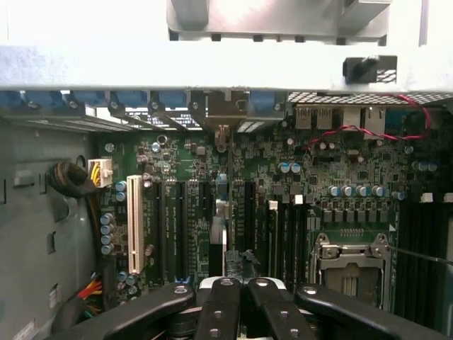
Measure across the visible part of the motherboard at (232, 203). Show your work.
Real size ≈ 27.4 cm
Edges: (101, 200), (399, 209)
Size in pixels = sqrt((399 - 101)^2 + (209 - 200)^2) = 298 px
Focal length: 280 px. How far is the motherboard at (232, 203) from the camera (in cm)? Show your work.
Distance = focal length * real size / size in pixels = 280 * 27.4 / 298 = 25.7 cm
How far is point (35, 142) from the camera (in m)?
0.177
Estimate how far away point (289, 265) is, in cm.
25.6
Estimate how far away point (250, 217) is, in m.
0.254
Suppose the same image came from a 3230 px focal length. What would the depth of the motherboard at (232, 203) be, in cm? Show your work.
Distance = focal length * real size / size in pixels = 3230 * 27.4 / 298 = 297.0 cm
